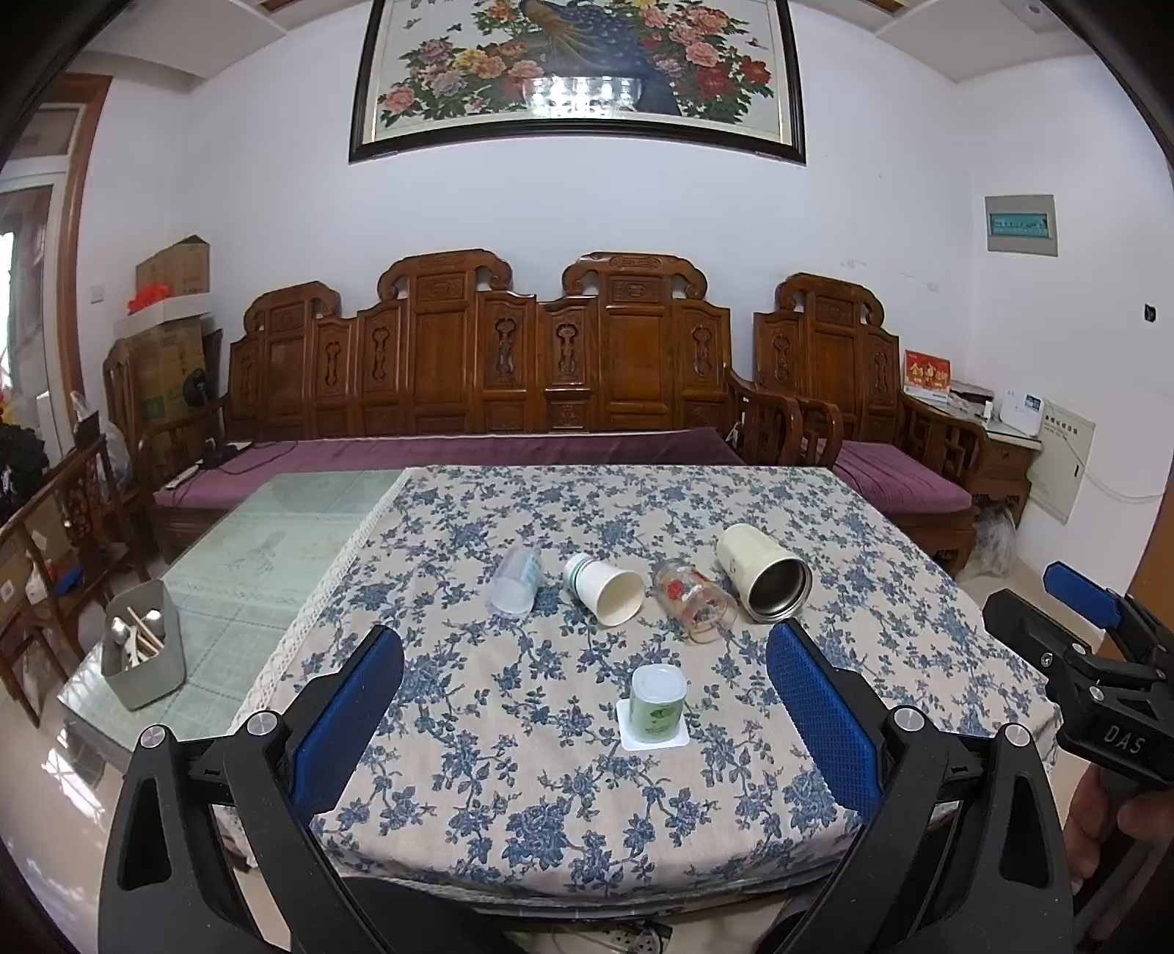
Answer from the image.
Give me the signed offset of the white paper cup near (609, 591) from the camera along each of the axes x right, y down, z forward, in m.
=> [0.026, 0.104, 0.501]
